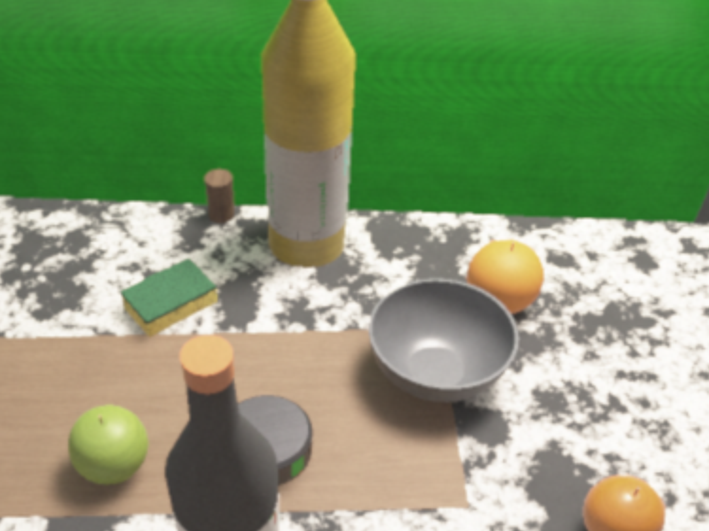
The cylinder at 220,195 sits 1.005 m from the camera.
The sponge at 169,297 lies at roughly 0.904 m from the camera.
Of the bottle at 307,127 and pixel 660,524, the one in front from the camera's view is pixel 660,524.
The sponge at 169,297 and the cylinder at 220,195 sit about 0.156 m from each other.
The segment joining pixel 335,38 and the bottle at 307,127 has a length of 0.084 m.
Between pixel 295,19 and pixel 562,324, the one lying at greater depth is pixel 562,324.
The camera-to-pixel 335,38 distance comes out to 0.829 m.
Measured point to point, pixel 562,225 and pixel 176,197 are 0.580 m apart.
